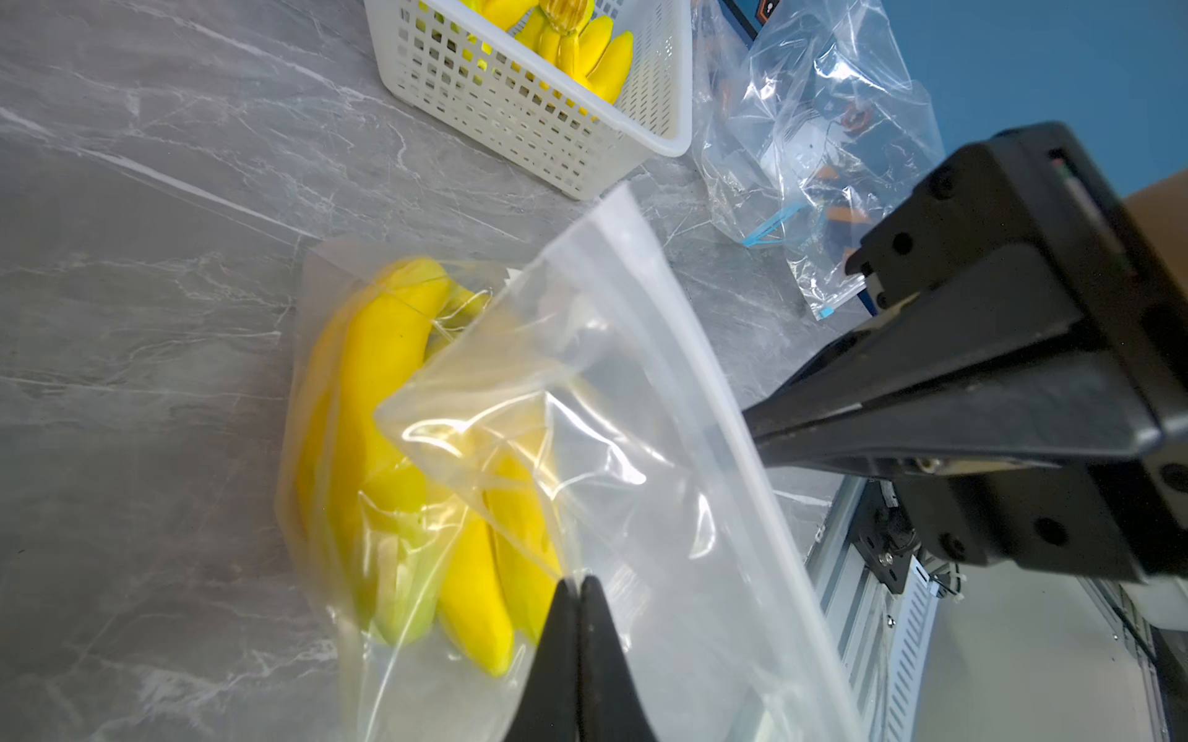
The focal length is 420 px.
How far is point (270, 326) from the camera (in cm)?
23.1
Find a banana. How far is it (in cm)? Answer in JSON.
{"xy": [476, 622], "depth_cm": 15.6}
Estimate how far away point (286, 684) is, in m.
0.182
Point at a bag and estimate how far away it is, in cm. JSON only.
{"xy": [814, 148], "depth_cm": 46.4}
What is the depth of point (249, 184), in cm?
25.5
